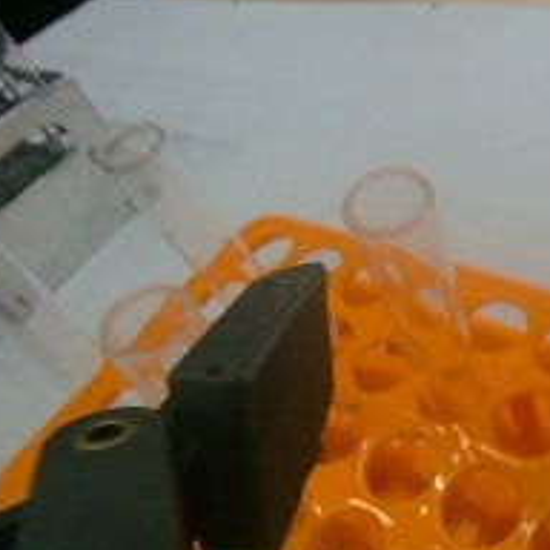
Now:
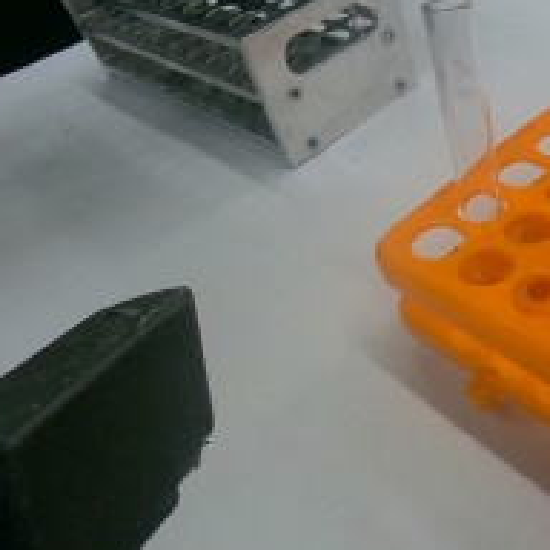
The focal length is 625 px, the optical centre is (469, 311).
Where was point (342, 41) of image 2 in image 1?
[34, 174]
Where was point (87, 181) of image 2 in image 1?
out of view
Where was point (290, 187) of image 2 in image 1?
[4, 355]
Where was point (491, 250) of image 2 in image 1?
hidden
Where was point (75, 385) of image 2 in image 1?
on the gripper
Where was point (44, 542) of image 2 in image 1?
on the gripper
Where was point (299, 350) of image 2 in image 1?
out of view
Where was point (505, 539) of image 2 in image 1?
out of view
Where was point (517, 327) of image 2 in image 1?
out of view
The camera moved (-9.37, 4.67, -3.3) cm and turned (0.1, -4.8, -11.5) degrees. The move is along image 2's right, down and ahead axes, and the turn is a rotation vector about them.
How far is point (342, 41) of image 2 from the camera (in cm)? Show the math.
Match in image 1: (34, 174)
Lens distortion: small
With the camera's turn undone = (34, 174) rotated by (-0.1, 4.8, 11.5) degrees = (141, 107)
Shift in x = 141 - 342 = -201 px
Pixels from centre = 141 - 469 = -328 px
Depth = (focal length * move right - pixels from centre * move ahead) / shift = (625 * (-9.37) - (-328) * (-3.3)) / (-201) = (-5856.25 - 1082.4) / (-201) = -6938.65 / (-201) = 34.5 cm
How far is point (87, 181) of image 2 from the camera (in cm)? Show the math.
Match in image 1: out of view, so can't triangulate
Depth by eye ≈ 37.4 cm
